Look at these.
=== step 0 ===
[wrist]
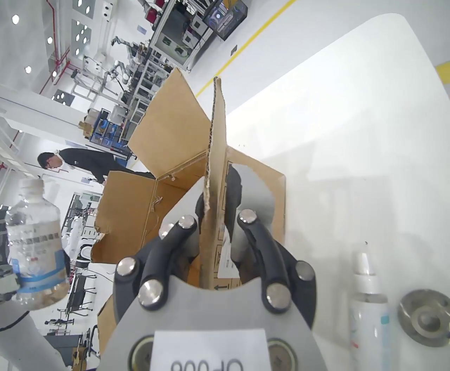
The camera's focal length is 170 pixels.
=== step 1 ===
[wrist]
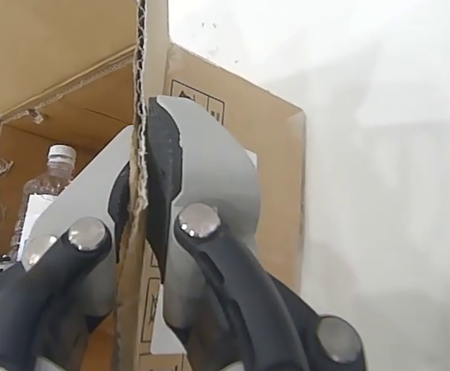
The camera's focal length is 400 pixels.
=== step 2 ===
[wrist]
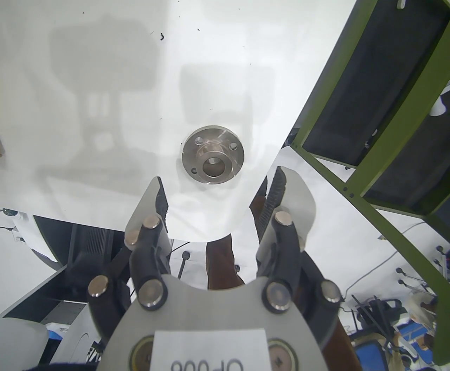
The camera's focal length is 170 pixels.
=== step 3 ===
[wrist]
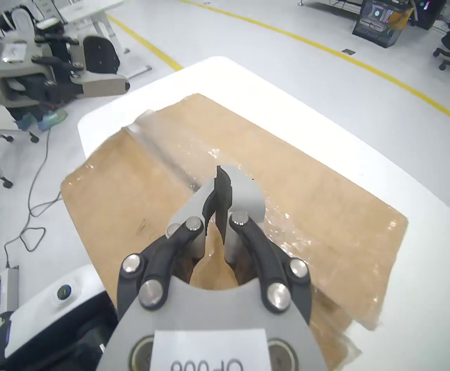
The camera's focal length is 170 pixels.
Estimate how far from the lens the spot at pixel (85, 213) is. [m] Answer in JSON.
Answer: {"value_m": 0.182}
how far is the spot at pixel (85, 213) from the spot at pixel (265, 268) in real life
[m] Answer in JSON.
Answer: {"value_m": 0.200}
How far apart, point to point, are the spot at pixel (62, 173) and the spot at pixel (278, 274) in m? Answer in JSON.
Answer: {"value_m": 1.658}
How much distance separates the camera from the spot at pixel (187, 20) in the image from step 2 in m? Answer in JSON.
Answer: {"value_m": 0.103}
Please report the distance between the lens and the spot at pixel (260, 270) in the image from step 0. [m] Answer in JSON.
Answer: {"value_m": 0.066}
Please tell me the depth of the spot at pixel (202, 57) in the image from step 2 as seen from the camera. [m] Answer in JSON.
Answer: {"value_m": 0.115}
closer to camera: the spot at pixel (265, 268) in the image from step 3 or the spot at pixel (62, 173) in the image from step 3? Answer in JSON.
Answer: {"value": "spot at pixel (265, 268) in the image from step 3"}
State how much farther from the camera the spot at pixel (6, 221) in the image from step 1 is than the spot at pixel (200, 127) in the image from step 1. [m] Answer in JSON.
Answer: {"value_m": 0.311}
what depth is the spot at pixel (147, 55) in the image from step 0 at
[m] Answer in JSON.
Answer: {"value_m": 4.486}
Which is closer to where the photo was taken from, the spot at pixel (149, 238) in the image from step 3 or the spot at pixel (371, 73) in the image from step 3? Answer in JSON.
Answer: {"value": "spot at pixel (149, 238) in the image from step 3"}
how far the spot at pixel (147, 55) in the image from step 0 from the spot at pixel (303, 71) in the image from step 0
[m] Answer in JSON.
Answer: {"value_m": 5.663}
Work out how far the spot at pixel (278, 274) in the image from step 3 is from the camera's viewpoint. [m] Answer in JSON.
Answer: {"value_m": 0.063}
